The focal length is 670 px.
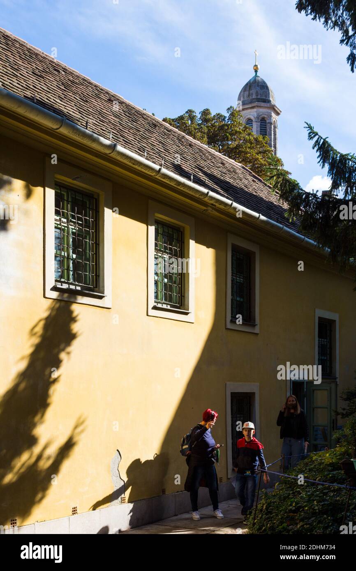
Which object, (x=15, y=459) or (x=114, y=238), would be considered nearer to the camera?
(x=15, y=459)

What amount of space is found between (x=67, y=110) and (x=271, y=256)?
6105mm

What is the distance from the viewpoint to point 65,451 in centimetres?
852

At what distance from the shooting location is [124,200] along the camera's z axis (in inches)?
395

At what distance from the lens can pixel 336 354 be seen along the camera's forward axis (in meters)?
16.8

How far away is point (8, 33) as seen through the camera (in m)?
12.1

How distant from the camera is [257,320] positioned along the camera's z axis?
13.2 metres

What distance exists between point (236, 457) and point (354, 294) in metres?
8.35

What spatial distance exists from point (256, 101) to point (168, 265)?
54477 millimetres

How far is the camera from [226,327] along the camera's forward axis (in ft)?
40.3

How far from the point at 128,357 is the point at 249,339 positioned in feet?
12.6

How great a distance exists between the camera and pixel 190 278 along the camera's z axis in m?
11.3

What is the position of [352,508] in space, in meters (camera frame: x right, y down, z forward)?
(1.94, 2.49, 7.41)

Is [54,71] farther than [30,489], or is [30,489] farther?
[54,71]

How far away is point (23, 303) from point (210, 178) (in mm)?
6161

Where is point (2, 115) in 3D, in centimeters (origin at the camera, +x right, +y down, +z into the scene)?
(-209, -203, 791)

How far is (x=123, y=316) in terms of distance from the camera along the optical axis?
977cm

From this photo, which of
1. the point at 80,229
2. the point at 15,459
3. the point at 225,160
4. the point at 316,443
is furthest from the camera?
the point at 225,160

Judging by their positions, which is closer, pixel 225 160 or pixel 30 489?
pixel 30 489

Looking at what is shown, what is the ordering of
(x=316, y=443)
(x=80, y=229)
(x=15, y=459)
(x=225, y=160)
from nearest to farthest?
(x=15, y=459) < (x=80, y=229) < (x=316, y=443) < (x=225, y=160)

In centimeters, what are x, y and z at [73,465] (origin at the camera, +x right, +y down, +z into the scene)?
(-135, 234, 863)

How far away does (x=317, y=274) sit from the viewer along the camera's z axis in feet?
52.4
